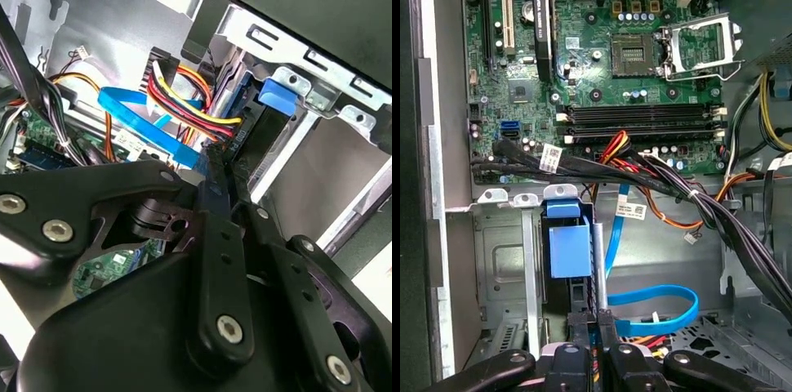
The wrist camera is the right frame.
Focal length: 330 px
How much distance lies between the silver sheet-metal drive cage seen at (504, 277) and the green motherboard seen at (581, 73), point to point? Answer: ~0.210 meters
Tell me which of the point at (488, 245) and the point at (458, 359) sits nearer to the lens. Answer: the point at (458, 359)
Estimate the camera's range to the green motherboard seen at (581, 73). Answer: ~0.309 meters
Determine whether the silver sheet-metal drive cage seen at (504, 277) or the disk seen at (569, 249) is closer to the camera. Answer: the disk
